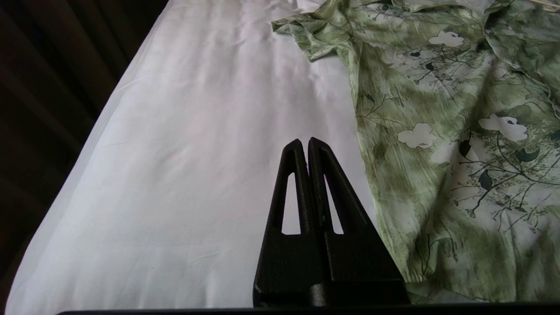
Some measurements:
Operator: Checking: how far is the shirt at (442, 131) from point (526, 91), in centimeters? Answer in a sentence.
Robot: The actual distance between the shirt at (442, 131) and point (526, 91) is close to 13.3 cm.
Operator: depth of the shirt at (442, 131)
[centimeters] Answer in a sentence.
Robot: The z-distance from the camera to the shirt at (442, 131) is 34.1 cm.
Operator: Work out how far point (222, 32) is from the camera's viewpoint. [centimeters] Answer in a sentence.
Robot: From the viewpoint of this photo, point (222, 32) is 56.4 cm away.
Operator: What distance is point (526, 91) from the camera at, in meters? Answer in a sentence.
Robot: The depth of point (526, 91) is 0.362 m.
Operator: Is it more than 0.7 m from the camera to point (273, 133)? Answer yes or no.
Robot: No.
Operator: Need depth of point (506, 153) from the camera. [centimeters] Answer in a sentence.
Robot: The z-distance from the camera to point (506, 153) is 32.0 cm.
